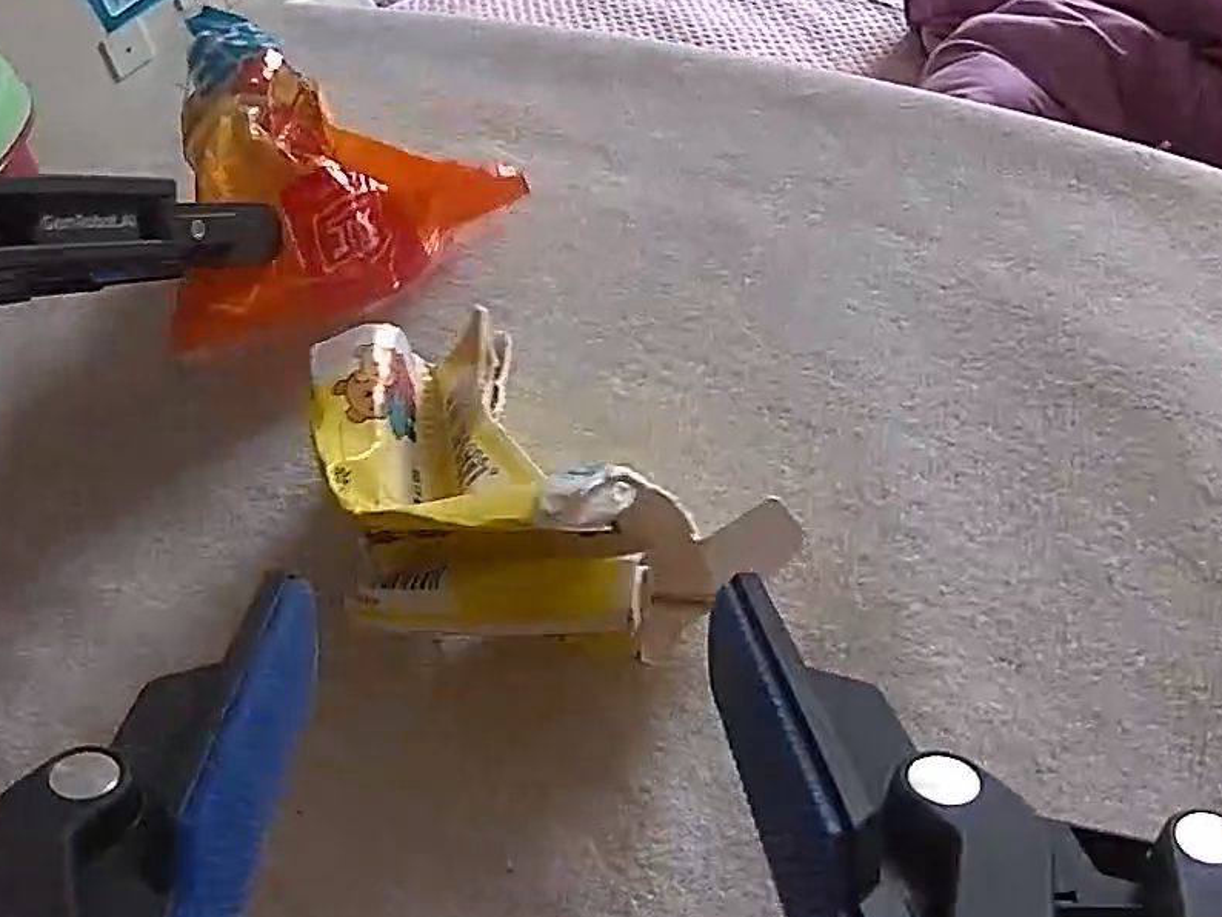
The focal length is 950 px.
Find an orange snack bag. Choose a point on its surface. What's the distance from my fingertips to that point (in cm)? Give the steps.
Where the fingertips would meet: pixel (516, 622), depth ≈ 12.9 cm
Orange snack bag: pixel (373, 213), depth ≈ 27.9 cm
Ahead = object depth - fingertip depth = 27.9 - 12.9 = 15.0 cm
Right of the fingertips ≈ -4.2 cm
Down from the fingertips ≈ -8.1 cm
Total distance = √(ahead² + right² + down²) = √(15.0² + (-4.2)² + (-8.1)²) = 17.6 cm
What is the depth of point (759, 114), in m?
0.323
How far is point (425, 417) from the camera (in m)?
0.213
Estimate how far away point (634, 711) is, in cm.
20.1
